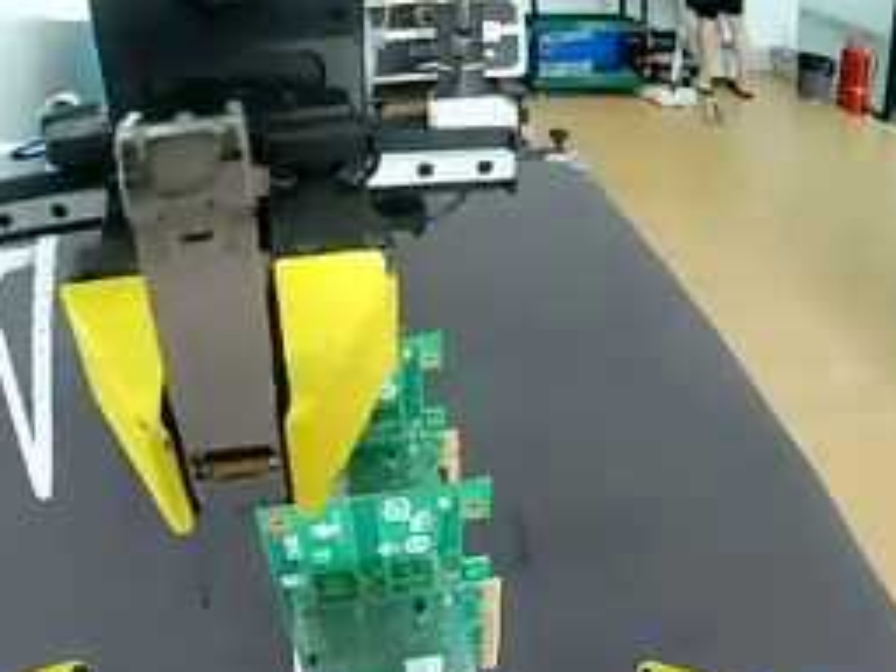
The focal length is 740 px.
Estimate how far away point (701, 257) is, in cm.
207.9
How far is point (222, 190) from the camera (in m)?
0.076
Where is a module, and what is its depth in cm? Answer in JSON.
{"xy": [201, 232], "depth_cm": 8.0}
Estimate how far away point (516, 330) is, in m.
0.524
